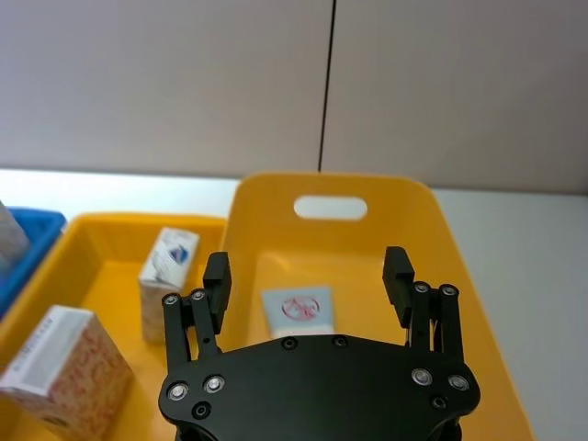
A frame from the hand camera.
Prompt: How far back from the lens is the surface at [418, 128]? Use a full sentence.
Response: The camera is separated from the surface at [418, 128] by 479mm.

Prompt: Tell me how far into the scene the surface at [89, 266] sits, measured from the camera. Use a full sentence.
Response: In this image, the depth of the surface at [89, 266] is roughly 410mm.

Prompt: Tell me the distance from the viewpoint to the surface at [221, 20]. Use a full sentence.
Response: The camera sees the surface at [221, 20] at a depth of 412mm.

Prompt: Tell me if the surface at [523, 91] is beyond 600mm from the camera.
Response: No

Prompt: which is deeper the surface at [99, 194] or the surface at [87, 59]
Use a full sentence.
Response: Comparing the surface at [87, 59] and the surface at [99, 194], the more distant object is the surface at [99, 194].

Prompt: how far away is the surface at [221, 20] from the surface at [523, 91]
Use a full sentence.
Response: In the real scene, the surface at [523, 91] and the surface at [221, 20] are separated by 364mm, point to point.

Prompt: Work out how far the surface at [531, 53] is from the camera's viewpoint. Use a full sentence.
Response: The camera sees the surface at [531, 53] at a depth of 394mm.

